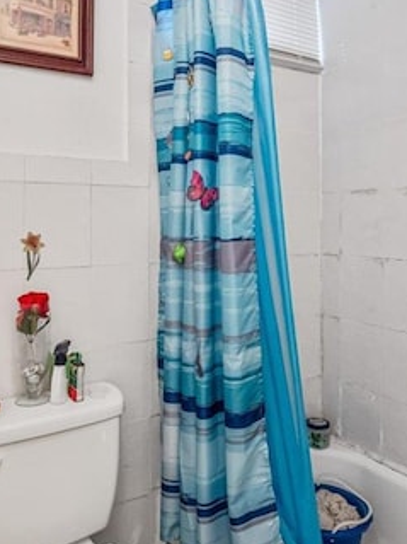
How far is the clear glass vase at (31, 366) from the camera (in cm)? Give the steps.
Opposite edges: (37, 331), (34, 405)
Actual size ~ 20.0 cm
Size in pixels = sqrt((37 - 34)**2 + (405 - 331)**2) = 74 px
Focal length ~ 510 px
Depth = focal length * actual size / size in pixels = 510 * 20.0 / 74 = 137.8 cm
